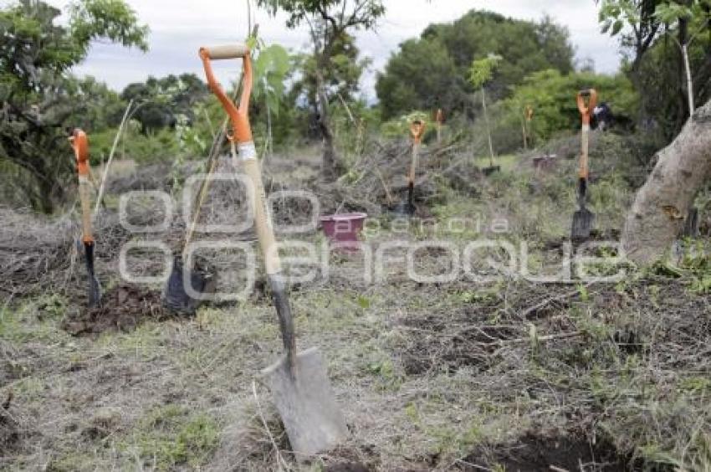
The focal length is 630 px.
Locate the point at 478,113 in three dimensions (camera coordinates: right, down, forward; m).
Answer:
(3.15, -3.13, 16.12)

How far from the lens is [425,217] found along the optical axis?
21.2 feet

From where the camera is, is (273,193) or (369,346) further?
(273,193)

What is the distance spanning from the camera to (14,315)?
3816 millimetres

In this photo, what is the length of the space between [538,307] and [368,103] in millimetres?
13576

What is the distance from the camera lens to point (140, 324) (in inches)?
145

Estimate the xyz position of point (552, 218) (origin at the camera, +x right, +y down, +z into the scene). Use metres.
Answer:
(1.84, -0.17, 5.91)

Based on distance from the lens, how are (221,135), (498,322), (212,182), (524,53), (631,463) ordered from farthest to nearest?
1. (524,53)
2. (212,182)
3. (221,135)
4. (498,322)
5. (631,463)

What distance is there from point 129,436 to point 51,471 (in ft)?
0.95

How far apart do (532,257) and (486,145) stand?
7377 millimetres

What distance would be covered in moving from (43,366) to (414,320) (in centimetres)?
189

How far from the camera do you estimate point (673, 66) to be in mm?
7840

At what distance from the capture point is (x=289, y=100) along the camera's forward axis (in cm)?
1498

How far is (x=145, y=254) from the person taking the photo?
188 inches

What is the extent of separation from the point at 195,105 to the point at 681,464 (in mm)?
6590

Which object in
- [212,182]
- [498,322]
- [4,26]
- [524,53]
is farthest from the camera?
[524,53]

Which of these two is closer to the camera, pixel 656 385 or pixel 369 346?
pixel 656 385

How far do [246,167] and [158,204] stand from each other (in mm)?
3690

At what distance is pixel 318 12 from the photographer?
7648mm

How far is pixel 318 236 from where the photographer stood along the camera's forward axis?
17.7 ft

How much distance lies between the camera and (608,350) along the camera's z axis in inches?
98.9

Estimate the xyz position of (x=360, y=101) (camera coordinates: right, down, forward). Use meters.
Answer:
(0.12, -2.87, 13.52)

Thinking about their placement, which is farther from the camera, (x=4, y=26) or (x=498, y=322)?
(x=4, y=26)
